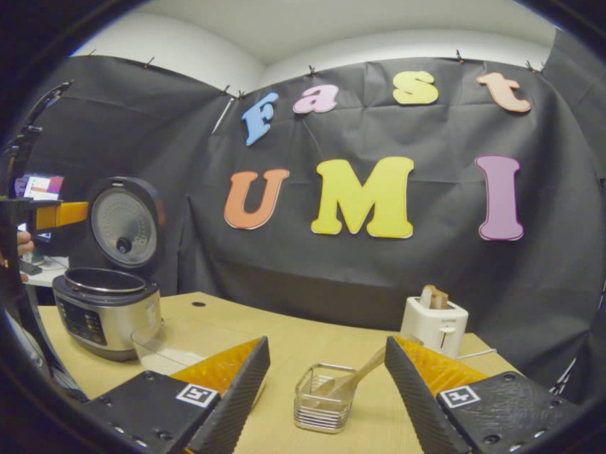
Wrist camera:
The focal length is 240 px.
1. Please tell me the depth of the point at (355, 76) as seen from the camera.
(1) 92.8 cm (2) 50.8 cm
(1)
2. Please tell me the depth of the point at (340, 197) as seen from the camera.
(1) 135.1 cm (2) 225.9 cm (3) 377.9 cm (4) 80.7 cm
(4)
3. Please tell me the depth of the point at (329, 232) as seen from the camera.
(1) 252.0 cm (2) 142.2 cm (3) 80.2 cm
(3)
